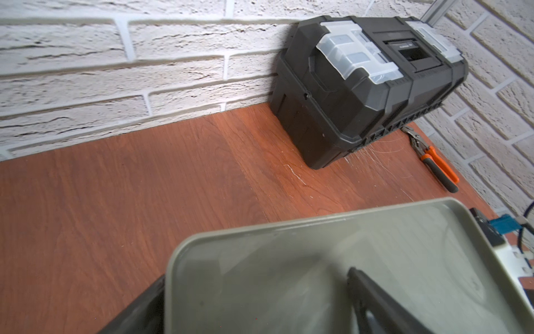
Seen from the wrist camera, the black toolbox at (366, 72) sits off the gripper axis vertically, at 86 mm up.
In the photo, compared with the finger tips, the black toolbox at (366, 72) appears higher.
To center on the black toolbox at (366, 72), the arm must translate right.
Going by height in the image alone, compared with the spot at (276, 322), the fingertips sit higher.
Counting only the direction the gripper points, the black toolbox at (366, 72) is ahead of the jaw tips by 227 mm.
